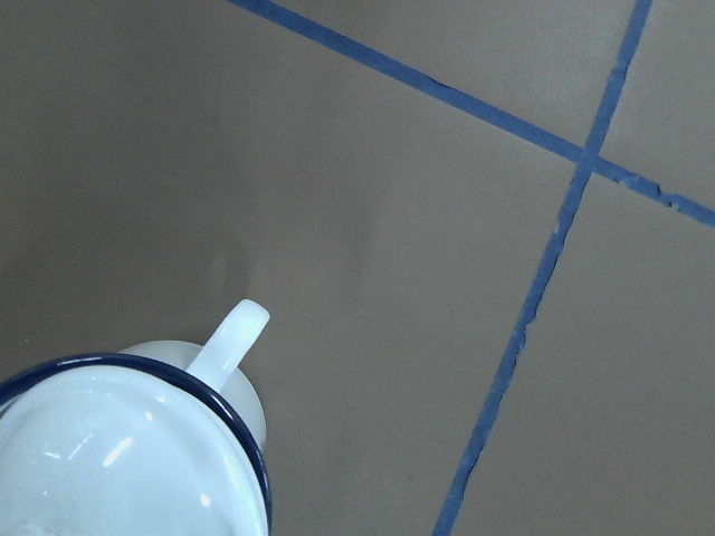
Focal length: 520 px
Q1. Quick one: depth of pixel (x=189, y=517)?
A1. ~16.4cm

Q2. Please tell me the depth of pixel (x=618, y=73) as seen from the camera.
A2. ~30.0cm

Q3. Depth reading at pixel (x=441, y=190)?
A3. ~28.6cm

